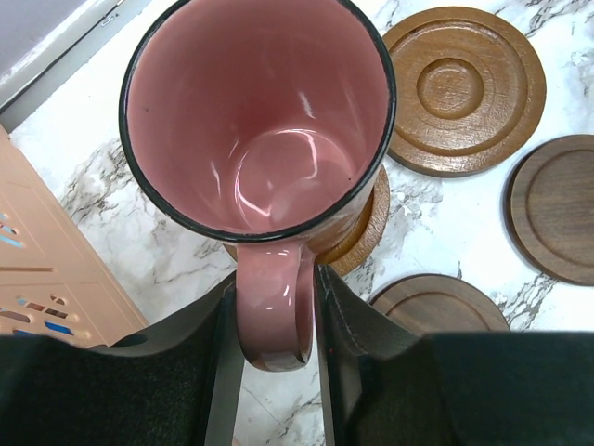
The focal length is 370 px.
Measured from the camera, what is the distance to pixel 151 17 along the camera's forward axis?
26.4 cm

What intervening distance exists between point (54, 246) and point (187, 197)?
132 millimetres

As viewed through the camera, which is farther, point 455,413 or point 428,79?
point 428,79

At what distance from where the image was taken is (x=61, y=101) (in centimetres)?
26.2

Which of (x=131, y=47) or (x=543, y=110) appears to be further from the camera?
(x=131, y=47)

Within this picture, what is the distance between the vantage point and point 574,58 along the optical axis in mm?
228

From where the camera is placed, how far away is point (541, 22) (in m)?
0.233

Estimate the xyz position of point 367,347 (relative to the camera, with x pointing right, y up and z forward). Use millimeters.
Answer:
(13, -22, 69)

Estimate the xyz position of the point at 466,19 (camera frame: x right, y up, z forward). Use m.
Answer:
(0.105, 0.131, 0.227)

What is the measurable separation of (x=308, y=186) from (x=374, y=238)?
2.91 inches

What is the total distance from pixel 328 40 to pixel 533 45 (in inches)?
7.34

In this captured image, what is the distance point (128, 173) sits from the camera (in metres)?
0.248

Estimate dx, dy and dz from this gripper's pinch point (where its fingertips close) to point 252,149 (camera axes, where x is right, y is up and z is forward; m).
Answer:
(-0.015, 0.054, 0.018)

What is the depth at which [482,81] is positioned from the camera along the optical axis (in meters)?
0.224

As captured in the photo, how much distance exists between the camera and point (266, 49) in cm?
13.3

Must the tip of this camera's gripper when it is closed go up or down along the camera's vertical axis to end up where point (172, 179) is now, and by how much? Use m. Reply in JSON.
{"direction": "up", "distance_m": 0.035}

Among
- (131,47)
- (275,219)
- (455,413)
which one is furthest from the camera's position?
(131,47)

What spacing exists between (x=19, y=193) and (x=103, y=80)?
0.100 meters

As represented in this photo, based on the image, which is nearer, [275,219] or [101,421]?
[101,421]

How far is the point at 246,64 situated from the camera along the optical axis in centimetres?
13.8

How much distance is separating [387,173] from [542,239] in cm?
9.8

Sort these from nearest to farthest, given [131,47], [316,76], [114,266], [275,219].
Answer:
[316,76]
[275,219]
[114,266]
[131,47]

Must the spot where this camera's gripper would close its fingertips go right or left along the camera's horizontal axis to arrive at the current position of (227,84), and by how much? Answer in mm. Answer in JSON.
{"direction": "left", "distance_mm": 21}

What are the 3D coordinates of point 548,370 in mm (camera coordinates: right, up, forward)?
(22, -12, 32)

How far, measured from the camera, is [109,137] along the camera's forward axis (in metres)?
0.253

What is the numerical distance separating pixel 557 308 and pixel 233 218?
0.193 meters

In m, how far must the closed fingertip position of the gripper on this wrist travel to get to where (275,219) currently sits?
0.026
